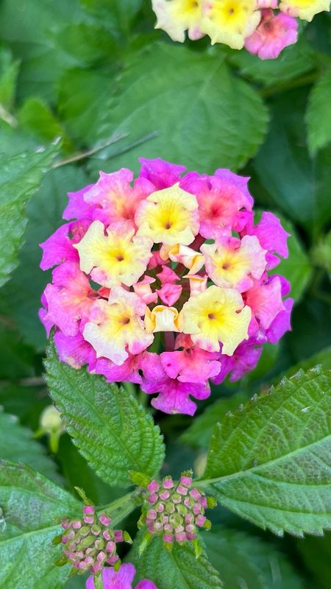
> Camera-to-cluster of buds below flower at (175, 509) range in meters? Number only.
0.150
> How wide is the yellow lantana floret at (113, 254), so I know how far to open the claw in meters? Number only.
0.012
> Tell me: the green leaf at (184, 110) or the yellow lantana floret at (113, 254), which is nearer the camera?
yellow lantana floret
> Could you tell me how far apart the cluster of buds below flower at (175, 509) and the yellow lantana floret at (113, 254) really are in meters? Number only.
0.040
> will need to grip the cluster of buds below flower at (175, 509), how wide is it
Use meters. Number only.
0.012
